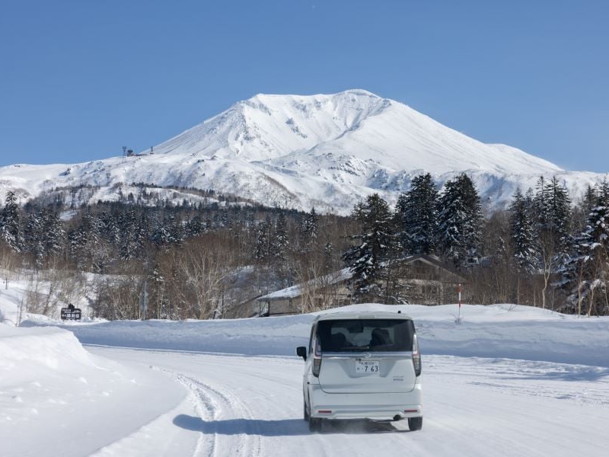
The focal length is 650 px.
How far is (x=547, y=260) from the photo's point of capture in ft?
173

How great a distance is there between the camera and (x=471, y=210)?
78493 mm

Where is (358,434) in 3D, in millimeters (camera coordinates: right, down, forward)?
(804, 3039, 9621)

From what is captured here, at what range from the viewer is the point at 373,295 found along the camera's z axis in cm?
5210

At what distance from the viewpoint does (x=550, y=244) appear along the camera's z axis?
54141 millimetres

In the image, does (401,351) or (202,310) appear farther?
(202,310)

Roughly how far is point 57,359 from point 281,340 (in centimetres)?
1732

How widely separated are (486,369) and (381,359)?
11.0m

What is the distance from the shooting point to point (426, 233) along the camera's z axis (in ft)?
243

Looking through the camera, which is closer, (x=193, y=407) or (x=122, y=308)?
(x=193, y=407)

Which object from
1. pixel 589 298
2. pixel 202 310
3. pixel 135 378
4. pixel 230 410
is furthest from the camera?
pixel 202 310

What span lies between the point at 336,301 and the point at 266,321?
24.3m

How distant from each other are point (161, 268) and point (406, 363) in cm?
6076

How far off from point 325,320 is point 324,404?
1.25 meters

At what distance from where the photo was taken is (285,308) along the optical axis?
217 ft

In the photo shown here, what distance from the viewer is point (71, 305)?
62.6 metres

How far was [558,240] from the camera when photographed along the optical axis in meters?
72.6

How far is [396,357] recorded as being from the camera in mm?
9526

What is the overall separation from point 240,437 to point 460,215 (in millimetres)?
65885

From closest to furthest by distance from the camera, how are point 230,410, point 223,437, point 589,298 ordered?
point 223,437 → point 230,410 → point 589,298

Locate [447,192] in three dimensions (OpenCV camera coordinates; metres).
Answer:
(16.30, -4.13, 74.31)

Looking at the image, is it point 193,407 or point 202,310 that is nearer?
point 193,407

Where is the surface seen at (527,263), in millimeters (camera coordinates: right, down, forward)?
(24235, 3760, 70425)
